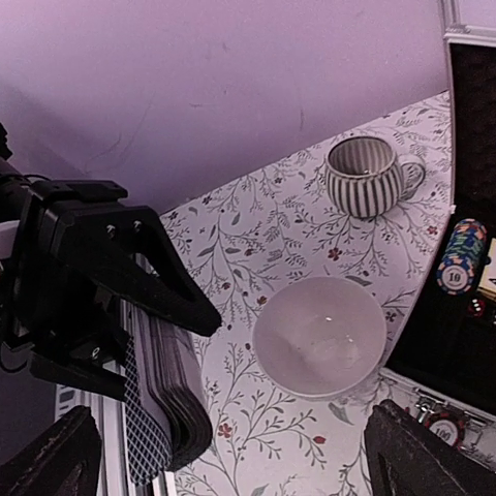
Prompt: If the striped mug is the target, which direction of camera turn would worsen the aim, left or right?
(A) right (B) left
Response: B

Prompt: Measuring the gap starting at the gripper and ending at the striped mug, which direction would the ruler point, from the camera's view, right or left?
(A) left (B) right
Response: B

